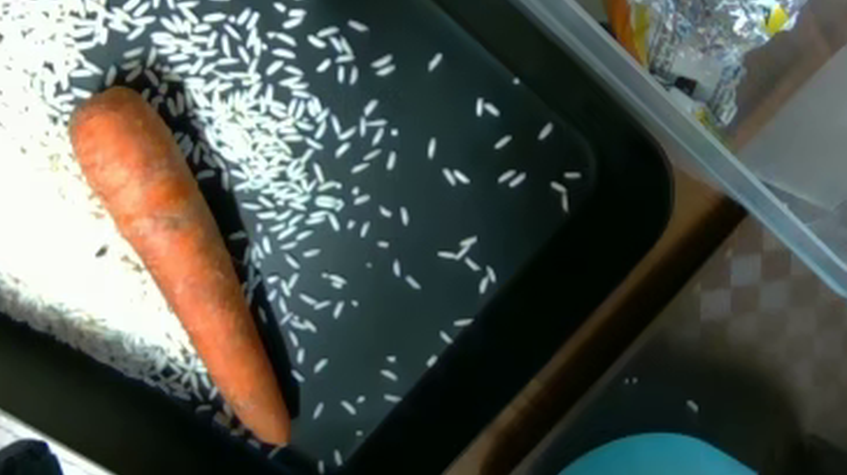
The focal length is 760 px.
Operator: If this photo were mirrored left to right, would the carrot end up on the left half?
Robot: no
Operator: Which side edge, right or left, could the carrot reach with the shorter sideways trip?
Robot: left
